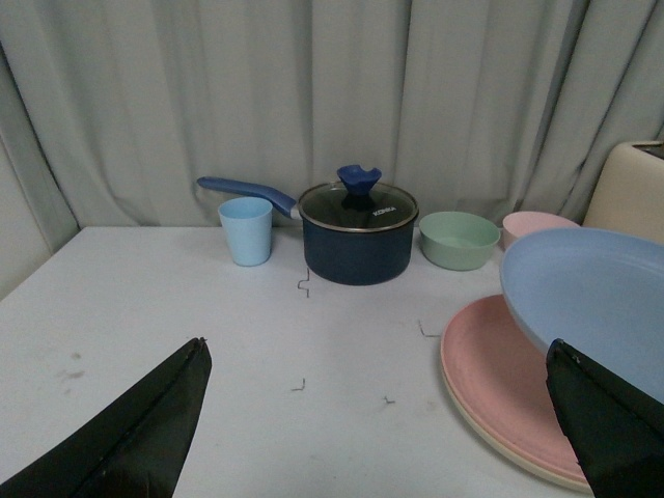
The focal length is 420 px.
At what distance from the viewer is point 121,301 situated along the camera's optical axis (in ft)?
1.772

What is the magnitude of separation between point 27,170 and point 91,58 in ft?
0.612

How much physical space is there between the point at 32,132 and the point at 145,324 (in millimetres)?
347

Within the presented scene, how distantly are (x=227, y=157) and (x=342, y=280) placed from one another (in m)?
0.255

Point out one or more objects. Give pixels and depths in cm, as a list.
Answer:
- pink plate (498,383): 40.4 cm

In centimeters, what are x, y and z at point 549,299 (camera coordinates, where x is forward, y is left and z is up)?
(36.9, -19.5, -4.0)

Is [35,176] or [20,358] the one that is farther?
[35,176]

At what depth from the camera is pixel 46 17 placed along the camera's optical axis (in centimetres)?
51.0

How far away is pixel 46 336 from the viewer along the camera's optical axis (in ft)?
1.584

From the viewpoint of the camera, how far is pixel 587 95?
0.571 metres

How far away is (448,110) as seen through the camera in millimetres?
579

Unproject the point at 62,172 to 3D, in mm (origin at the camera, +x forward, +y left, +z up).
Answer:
(635, 416, 127)

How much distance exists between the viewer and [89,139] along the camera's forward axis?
0.605 metres

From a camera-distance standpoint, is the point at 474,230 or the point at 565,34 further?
the point at 474,230

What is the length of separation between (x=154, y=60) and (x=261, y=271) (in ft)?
1.026

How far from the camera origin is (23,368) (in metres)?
0.439

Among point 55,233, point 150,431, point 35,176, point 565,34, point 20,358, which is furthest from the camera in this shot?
point 55,233

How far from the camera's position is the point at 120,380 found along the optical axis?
16.73 inches
